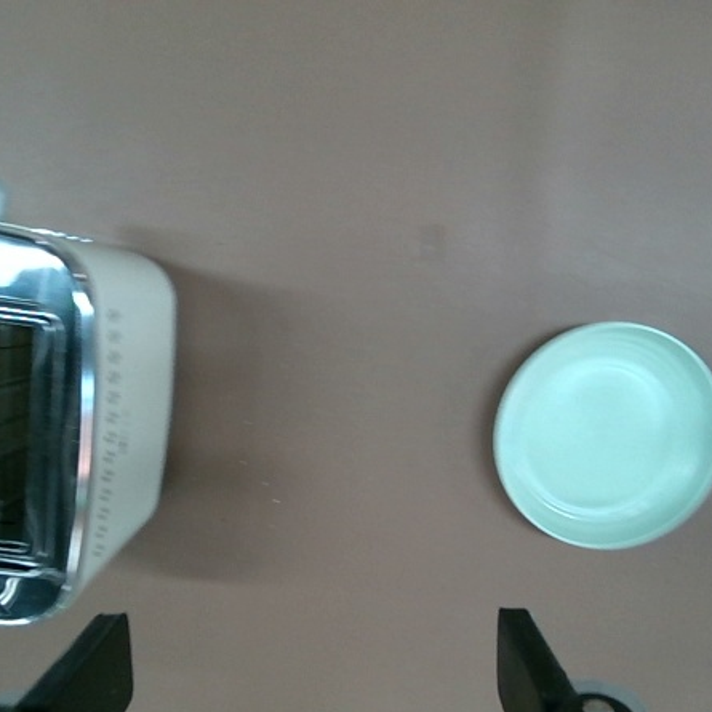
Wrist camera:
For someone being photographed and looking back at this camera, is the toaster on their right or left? right
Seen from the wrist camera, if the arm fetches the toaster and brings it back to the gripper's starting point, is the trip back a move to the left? no
